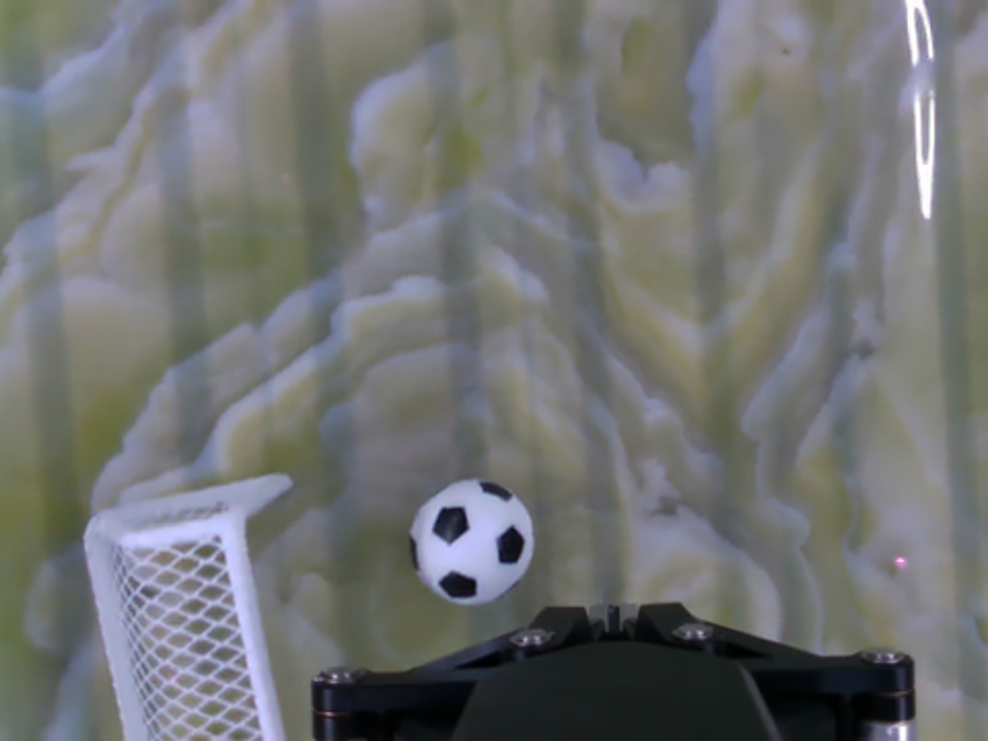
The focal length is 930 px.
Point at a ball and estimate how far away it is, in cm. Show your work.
Location: (472, 532)
Endpoints: (471, 480), (471, 604)
Span in pixels = 604 - 480 = 124 px
True span ~ 3.4 cm
Depth = focal length * true span / span in pixels = 930 * 3.4 / 124 = 25.5 cm
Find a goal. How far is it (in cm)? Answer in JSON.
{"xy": [165, 544], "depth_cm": 22.4}
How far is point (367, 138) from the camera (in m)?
0.283
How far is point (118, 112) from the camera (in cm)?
27.4
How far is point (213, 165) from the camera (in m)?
0.278
